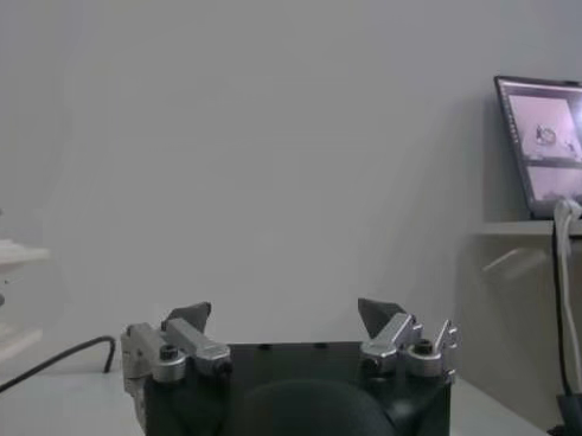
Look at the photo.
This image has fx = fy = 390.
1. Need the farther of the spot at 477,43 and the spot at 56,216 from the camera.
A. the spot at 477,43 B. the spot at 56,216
A
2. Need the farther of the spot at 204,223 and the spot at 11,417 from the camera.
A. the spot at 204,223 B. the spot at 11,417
A
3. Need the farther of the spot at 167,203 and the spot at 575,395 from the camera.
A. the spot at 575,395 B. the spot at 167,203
B
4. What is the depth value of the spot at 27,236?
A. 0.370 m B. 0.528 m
B
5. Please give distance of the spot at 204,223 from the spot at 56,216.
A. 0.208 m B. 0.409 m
A
